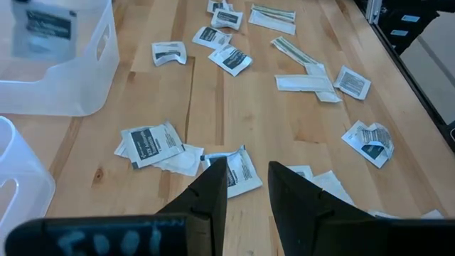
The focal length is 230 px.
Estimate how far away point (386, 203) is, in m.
0.26
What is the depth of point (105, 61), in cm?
27.2
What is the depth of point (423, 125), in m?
0.34
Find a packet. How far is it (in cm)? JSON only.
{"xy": [168, 50], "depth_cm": 35.1}
